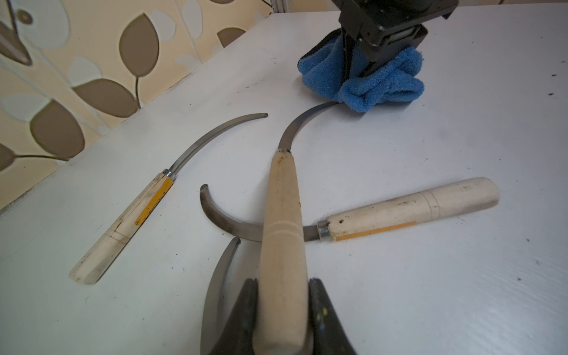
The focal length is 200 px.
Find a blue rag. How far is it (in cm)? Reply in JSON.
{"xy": [391, 84], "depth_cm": 22.1}
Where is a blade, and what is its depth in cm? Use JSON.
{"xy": [247, 231], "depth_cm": 19.7}
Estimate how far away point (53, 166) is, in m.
0.388
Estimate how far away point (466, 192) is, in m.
0.149
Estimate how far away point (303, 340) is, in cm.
6.8
